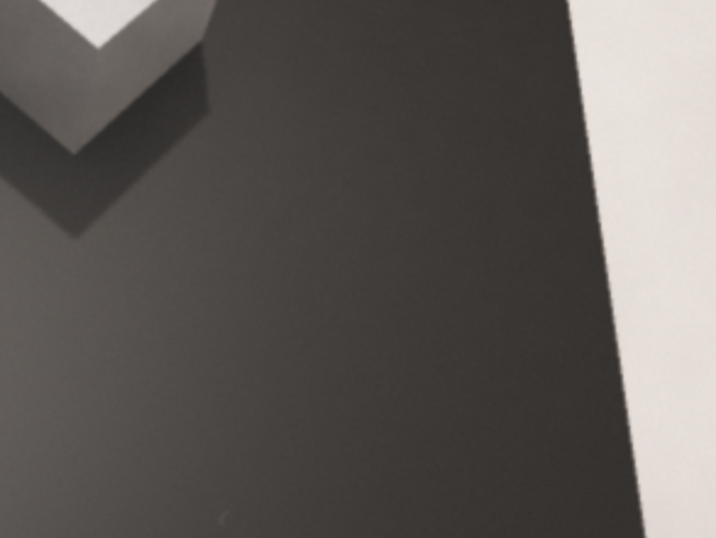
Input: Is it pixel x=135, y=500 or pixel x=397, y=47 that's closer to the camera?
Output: pixel x=135, y=500
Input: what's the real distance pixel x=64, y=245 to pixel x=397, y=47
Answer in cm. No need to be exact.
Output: 10 centimeters
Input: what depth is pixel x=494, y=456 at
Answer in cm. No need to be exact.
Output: 27 centimeters
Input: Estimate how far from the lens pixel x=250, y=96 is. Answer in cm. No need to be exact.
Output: 28 centimeters
